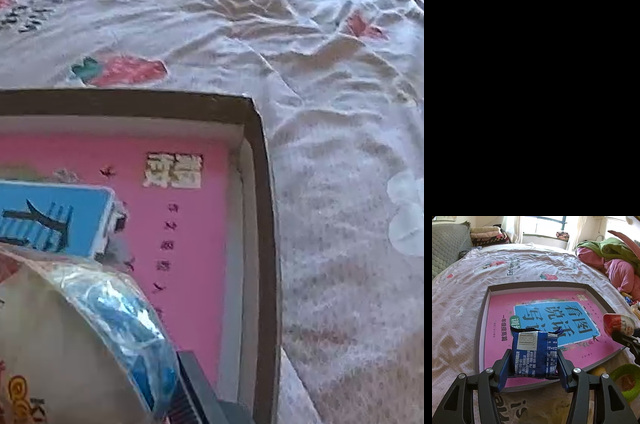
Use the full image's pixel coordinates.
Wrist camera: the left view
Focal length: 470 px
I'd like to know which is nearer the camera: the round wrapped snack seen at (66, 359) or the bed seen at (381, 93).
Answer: The round wrapped snack
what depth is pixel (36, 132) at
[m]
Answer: Approximately 0.269 m
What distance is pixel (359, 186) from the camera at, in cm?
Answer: Approximately 25.8 cm
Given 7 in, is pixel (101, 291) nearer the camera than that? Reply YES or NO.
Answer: YES
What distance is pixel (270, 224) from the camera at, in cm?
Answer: Approximately 17.9 cm
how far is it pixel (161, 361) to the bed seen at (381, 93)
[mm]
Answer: Approximately 326 mm
